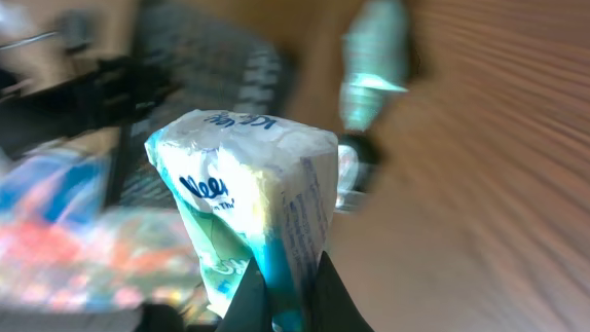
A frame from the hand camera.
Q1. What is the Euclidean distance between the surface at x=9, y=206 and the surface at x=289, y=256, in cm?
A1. 132.9

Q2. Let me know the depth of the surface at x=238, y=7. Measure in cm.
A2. 85.6

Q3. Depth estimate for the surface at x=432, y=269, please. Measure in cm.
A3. 24.1

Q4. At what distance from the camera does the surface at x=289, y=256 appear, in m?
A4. 0.077

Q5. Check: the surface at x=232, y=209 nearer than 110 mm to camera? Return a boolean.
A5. True

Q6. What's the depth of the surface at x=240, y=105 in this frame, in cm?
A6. 56.9

